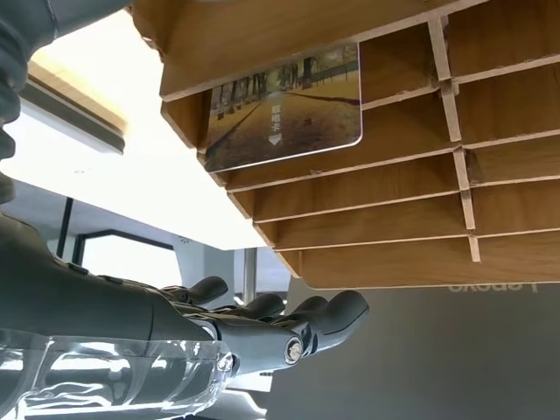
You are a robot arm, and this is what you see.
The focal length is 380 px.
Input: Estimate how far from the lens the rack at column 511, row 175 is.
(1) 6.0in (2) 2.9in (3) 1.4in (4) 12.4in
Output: (1) 6.0in
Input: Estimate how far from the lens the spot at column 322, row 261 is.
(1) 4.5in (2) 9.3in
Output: (2) 9.3in
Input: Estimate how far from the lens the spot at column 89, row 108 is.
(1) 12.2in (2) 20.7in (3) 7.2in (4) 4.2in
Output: (1) 12.2in
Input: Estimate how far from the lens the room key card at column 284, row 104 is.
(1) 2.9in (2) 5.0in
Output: (2) 5.0in
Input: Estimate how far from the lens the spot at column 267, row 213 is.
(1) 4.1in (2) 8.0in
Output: (2) 8.0in
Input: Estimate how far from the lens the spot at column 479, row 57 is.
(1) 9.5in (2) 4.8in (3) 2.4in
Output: (2) 4.8in
